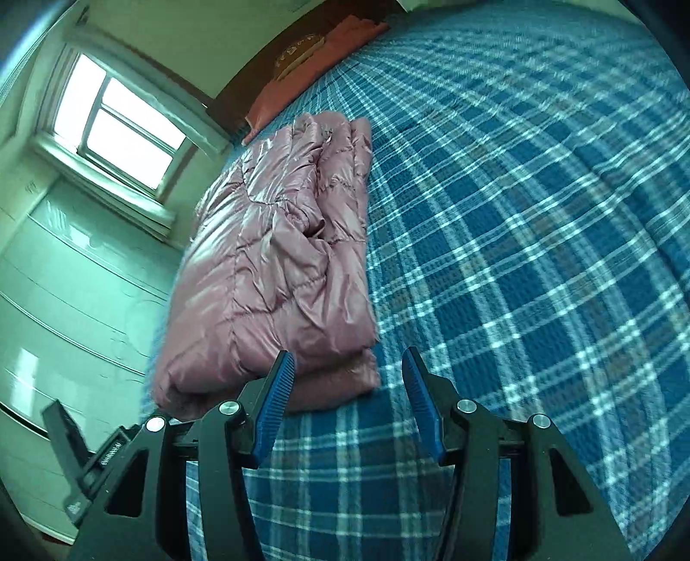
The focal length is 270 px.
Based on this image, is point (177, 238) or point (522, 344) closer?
point (522, 344)

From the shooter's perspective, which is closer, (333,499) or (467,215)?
(333,499)

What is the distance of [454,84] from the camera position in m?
0.261

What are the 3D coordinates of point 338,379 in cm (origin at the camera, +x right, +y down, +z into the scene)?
(-0.7, 5.9, 16.7)

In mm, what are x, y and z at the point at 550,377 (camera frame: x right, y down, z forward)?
(104, 45, 103)

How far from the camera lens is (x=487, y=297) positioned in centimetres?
14.6

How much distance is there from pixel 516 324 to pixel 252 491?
0.254 metres

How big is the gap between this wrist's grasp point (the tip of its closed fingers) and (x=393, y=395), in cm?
4.9

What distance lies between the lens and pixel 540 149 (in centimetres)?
14.9

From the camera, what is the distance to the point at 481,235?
0.540 ft

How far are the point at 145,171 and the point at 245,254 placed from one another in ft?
8.784

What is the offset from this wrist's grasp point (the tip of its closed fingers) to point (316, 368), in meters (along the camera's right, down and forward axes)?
(-0.022, 0.014, 0.037)

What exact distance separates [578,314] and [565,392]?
4.3cm

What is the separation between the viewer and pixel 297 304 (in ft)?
0.516

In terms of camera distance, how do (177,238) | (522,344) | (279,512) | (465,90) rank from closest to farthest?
(522,344) → (279,512) → (465,90) → (177,238)

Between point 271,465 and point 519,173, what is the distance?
12.21 inches

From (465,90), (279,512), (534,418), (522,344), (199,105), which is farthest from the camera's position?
(199,105)

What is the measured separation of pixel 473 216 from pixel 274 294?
5.94 inches

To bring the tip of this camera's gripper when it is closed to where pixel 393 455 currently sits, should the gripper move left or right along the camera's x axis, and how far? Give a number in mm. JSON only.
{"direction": "right", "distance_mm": 26}

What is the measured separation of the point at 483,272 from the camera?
0.507ft

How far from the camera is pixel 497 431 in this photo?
62 mm

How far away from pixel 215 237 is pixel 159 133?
2.393m

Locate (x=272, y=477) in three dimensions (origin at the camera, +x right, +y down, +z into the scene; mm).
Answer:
(-65, 158, 178)

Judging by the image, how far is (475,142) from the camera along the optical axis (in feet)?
0.654

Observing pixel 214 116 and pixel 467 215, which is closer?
pixel 467 215

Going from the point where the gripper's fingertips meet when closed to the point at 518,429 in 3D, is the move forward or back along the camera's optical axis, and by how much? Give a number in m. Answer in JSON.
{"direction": "back", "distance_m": 0.065}

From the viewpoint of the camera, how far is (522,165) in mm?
158
